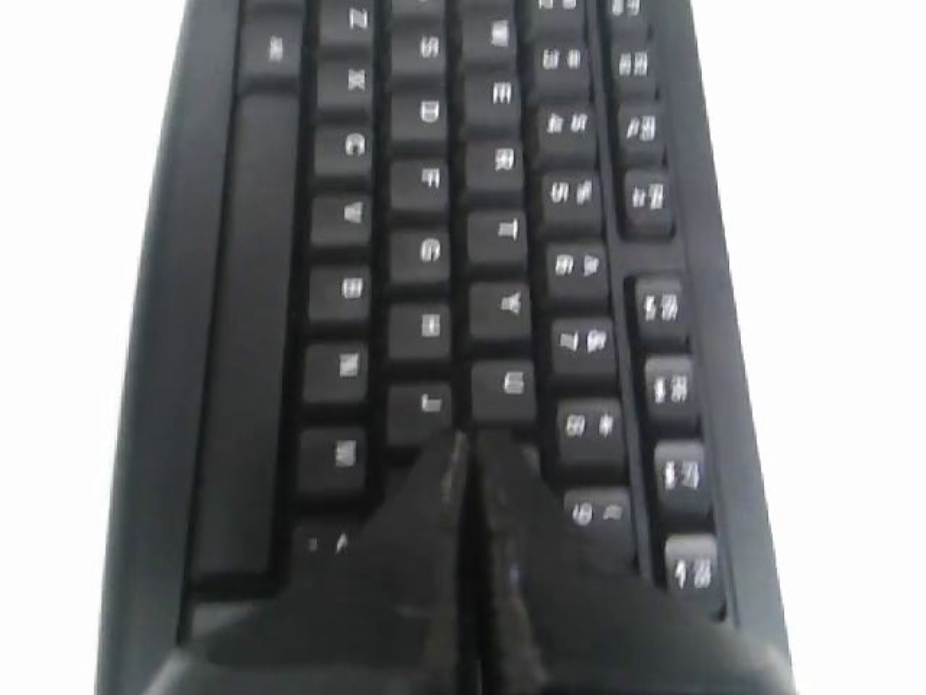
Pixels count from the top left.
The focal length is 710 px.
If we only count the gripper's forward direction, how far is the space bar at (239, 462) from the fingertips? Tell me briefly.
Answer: About 0.035 meters, forward only.
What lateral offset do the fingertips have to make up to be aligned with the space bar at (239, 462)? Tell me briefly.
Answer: It's 0.049 meters left.
